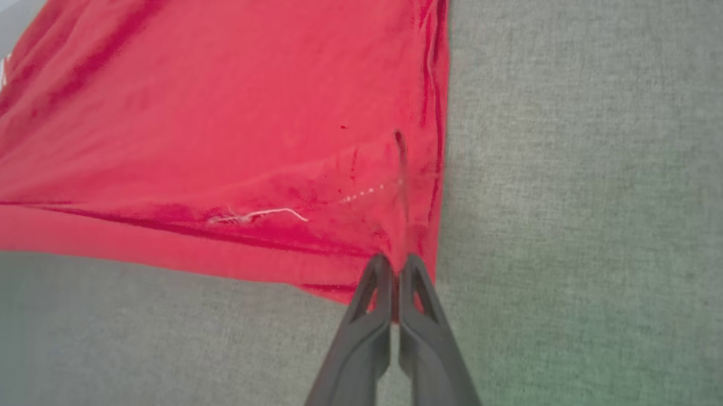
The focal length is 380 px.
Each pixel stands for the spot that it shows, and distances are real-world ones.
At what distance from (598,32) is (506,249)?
10.6 centimetres

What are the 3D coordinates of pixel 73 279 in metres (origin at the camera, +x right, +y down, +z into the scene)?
(-0.164, 0.044, 0.222)

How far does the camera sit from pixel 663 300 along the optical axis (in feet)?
0.38

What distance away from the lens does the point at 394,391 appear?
136 millimetres

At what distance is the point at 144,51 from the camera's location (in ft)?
0.87

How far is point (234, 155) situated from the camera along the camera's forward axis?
0.19 metres

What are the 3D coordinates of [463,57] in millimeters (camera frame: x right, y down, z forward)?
(48, -68, 173)

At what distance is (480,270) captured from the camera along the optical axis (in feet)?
0.46

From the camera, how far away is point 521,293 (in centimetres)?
13.1

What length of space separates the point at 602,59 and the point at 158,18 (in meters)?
0.28

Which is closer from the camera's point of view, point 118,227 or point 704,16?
point 704,16

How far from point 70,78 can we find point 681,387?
1.250 ft

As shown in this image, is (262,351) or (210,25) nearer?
(262,351)

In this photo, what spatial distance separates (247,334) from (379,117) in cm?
11.2

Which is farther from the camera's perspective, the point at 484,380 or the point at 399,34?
the point at 399,34

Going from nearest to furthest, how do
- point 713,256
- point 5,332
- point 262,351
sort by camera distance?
point 713,256 < point 262,351 < point 5,332

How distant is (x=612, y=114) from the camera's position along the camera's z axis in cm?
14.0

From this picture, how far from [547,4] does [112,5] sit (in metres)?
0.31

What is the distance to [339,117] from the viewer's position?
178 millimetres

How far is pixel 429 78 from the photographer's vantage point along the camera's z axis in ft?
0.55

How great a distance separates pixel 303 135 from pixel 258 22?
0.10 meters

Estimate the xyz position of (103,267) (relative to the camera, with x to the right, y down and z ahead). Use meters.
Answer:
(-0.141, 0.035, 0.214)

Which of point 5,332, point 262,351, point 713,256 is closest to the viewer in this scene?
point 713,256
